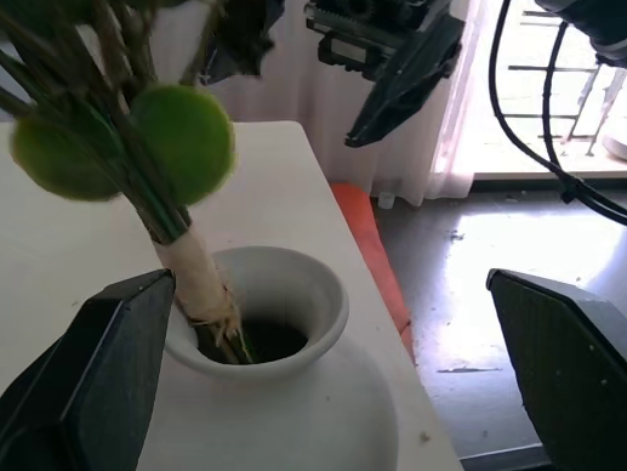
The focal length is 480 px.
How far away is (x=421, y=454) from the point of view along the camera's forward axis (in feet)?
0.80

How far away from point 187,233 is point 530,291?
74mm

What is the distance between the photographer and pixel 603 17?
26.4 cm

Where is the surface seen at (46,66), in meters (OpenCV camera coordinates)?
(-0.049, -0.031, 0.086)

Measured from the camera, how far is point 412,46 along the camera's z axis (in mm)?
191

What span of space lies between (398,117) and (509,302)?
117 millimetres

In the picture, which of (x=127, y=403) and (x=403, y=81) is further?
(x=403, y=81)

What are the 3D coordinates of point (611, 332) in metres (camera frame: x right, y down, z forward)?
(0.045, 0.015, 0.073)

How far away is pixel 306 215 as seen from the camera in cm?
43.5

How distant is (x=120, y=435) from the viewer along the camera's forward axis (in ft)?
0.22

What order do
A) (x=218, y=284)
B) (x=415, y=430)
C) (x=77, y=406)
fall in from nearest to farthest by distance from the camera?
(x=77, y=406)
(x=218, y=284)
(x=415, y=430)

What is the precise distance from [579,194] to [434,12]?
19.2 cm

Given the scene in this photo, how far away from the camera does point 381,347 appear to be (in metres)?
0.30

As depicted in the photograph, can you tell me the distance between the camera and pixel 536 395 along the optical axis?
3.26 inches

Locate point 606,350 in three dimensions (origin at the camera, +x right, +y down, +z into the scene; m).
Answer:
(0.042, 0.017, 0.070)

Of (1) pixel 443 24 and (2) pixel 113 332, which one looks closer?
(2) pixel 113 332

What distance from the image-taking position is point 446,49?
7.81 inches

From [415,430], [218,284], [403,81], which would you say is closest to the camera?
[218,284]

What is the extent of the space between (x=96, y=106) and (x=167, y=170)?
0.02 m

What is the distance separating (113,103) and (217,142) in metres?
0.02

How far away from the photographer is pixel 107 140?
96 millimetres

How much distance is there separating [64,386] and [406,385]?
0.24m

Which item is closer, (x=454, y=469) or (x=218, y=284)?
(x=218, y=284)
